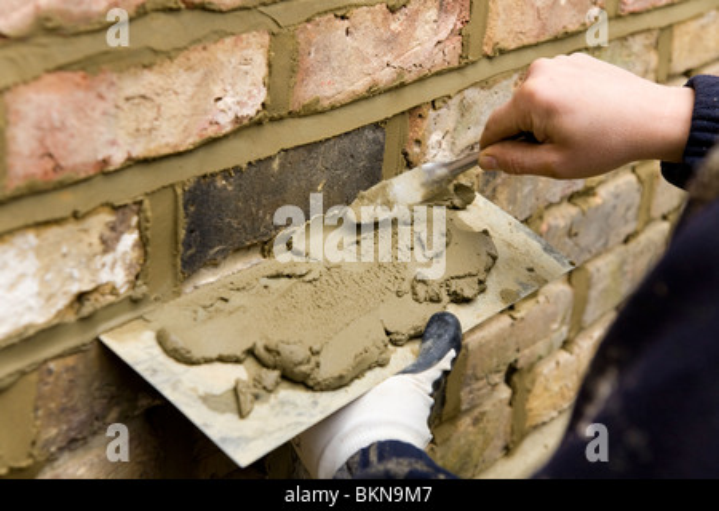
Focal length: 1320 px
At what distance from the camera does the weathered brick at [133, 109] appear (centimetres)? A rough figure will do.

Maybe 99 cm.

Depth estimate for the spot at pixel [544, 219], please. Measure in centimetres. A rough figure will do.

Close to 148 cm.

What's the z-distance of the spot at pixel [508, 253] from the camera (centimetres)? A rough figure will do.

The camera is 121 cm from the spot at pixel [508, 253].

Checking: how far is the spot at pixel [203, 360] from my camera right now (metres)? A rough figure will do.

1.03 m.

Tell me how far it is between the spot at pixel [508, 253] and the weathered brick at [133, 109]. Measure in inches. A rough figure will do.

approx 15 in

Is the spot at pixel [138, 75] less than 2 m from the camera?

Yes

